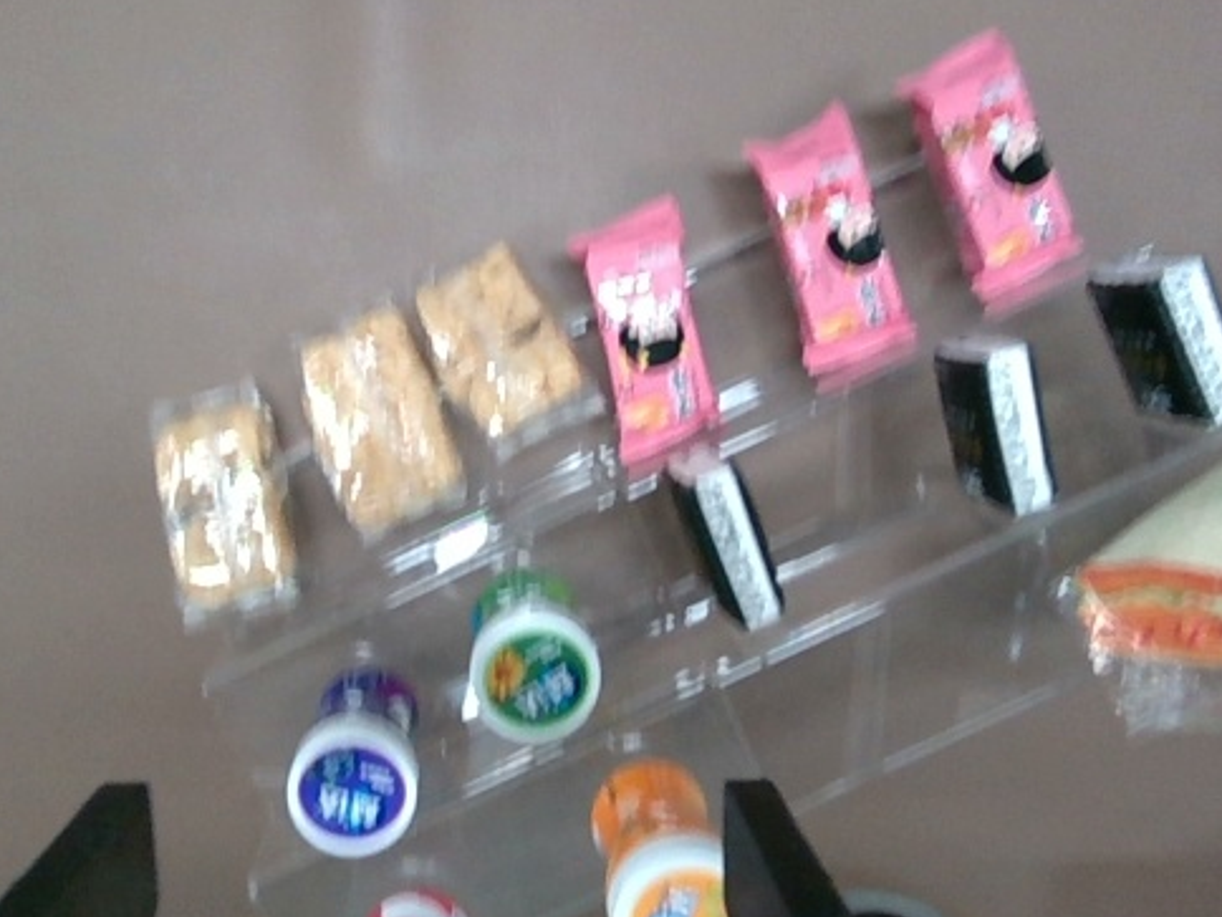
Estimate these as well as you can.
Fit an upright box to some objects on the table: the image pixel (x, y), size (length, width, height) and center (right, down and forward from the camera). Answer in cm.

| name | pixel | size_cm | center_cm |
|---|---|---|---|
| white yellow package | [220, 478] | [11.4, 6.5, 5.3] | [-20.7, 2.1, 51.4] |
| white yellow package | [501, 357] | [9.7, 6.8, 5.8] | [-6.2, -5.8, 52.2] |
| white yellow package | [385, 448] | [10.6, 7.1, 5.7] | [-12.6, -2.1, 51.8] |

